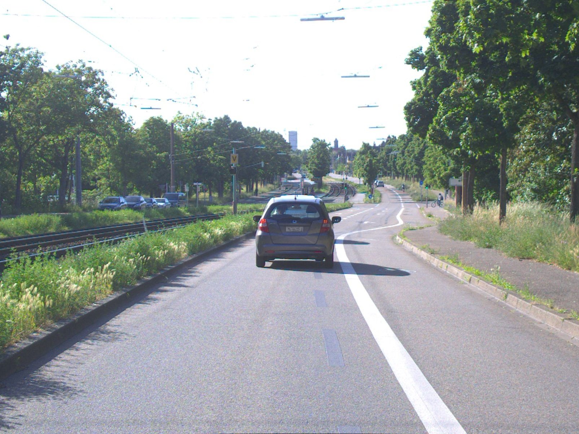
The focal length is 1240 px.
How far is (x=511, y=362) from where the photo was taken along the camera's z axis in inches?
456

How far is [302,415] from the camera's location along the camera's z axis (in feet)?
28.7

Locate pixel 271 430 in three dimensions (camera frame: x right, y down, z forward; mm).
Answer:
(-116, 1383, 8103)

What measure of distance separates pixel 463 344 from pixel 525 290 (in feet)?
20.2

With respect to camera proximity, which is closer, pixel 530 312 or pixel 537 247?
pixel 530 312

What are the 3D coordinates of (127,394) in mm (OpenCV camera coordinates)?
(-1241, 1353, 9505)

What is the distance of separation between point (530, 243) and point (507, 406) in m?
20.0

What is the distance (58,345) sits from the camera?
12136mm

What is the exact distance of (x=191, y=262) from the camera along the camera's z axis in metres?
25.4

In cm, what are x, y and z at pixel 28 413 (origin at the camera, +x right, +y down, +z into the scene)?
(-182, 136, 867)

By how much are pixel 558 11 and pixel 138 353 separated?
281 inches

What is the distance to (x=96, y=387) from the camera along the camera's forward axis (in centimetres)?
978

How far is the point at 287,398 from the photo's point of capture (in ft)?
30.6

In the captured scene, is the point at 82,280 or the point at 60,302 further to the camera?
the point at 82,280

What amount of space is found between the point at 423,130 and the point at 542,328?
37.6m

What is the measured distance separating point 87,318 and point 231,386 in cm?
414

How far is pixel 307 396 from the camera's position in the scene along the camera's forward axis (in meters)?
9.50

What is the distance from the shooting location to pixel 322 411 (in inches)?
346

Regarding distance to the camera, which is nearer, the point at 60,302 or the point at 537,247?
the point at 60,302

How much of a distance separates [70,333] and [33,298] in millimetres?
576

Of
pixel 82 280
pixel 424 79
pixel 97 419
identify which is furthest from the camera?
pixel 424 79

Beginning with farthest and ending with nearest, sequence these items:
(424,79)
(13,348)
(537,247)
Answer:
(424,79) > (537,247) > (13,348)

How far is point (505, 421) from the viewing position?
340 inches
